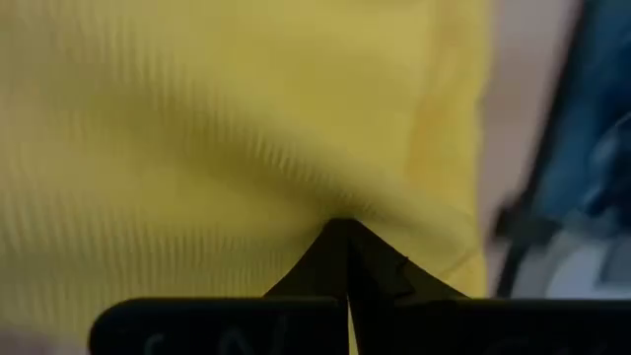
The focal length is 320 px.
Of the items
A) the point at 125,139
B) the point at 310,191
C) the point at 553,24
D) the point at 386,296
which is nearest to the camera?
the point at 386,296

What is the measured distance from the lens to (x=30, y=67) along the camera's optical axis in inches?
2.66

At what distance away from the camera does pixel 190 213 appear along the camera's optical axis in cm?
8.8

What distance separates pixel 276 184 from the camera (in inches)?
3.81

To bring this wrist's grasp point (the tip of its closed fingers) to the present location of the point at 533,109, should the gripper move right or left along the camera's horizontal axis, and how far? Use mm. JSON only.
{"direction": "right", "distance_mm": 100}

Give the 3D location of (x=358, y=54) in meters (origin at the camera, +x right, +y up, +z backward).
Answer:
(0.013, 0.042, -0.105)

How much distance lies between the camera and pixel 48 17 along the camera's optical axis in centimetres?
6.7

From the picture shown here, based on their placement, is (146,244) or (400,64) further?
(400,64)

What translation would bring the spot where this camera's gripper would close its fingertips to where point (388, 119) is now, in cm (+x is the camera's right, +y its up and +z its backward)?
(1.5, 4.1, -0.5)

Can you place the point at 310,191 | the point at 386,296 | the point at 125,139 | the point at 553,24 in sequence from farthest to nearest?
the point at 553,24 > the point at 310,191 > the point at 125,139 > the point at 386,296

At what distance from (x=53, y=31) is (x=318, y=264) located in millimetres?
76

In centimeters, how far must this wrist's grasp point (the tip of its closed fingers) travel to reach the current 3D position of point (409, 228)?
2.4

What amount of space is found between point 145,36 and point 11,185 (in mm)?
44

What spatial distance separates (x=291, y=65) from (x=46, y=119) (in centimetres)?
6.2

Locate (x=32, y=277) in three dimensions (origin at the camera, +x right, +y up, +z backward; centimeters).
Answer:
(-6.7, -2.3, -7.4)

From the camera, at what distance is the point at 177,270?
3.55 inches

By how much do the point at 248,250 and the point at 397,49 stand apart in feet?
0.278

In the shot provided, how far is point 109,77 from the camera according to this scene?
7.4cm

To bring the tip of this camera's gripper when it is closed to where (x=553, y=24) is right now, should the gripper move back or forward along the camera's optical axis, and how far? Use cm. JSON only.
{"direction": "forward", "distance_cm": 4.4}

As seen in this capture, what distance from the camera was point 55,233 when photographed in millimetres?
74

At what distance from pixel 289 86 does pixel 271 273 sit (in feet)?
0.195

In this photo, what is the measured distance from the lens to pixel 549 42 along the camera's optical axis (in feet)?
0.510

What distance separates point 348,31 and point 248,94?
1.58 inches

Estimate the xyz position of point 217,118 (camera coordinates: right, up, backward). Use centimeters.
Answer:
(-2.7, 1.6, -8.4)

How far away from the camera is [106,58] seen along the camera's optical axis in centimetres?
7.2

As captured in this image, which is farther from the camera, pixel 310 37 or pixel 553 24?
pixel 553 24

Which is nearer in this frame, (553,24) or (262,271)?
(262,271)
